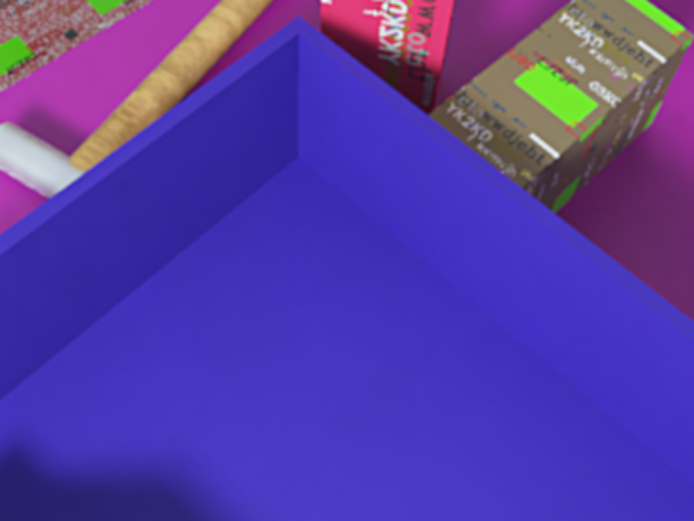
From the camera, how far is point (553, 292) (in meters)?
0.54

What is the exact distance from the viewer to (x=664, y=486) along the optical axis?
0.56 m

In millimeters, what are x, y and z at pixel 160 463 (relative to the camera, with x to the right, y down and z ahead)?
(-96, 105, 561)

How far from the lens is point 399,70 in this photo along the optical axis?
60.2cm

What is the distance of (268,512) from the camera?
1.806ft

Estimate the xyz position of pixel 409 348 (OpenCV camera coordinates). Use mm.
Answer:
(35, 50, 597)

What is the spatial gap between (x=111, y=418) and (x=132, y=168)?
14.0 cm

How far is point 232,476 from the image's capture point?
1.833 feet

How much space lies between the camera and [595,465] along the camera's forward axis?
0.57 m

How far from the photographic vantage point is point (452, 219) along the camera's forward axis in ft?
1.85

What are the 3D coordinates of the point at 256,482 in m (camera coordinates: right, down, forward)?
(-0.046, 0.114, 0.558)

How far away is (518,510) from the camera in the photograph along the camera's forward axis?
0.56 metres

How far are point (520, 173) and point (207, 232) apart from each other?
0.19 meters

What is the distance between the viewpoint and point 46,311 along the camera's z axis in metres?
0.55
